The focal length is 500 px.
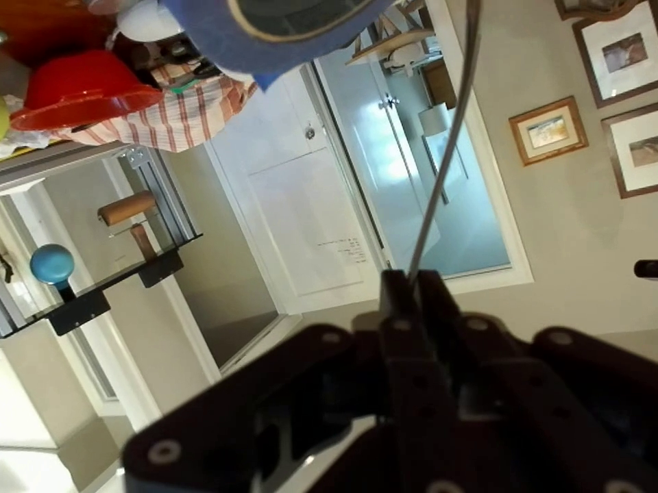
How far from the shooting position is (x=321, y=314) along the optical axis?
11.864 ft

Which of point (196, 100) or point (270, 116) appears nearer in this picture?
point (196, 100)

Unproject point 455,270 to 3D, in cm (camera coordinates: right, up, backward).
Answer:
(80.1, -15.1, -321.4)

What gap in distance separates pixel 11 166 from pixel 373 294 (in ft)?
8.811

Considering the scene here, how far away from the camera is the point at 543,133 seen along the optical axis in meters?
2.554

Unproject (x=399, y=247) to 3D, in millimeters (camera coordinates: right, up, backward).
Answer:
(494, -7, -3531)

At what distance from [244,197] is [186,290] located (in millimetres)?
1034

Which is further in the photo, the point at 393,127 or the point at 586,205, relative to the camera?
the point at 393,127

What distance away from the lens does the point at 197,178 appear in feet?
11.906

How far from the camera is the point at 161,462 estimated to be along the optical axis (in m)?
0.081

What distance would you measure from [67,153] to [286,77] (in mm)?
2314

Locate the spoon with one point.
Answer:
(464, 89)

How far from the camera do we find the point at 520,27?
242.7 cm

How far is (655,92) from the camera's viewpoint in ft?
7.442

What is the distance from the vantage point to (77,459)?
318.8 centimetres

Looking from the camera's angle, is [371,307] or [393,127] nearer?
[371,307]

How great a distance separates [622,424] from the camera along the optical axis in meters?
0.106
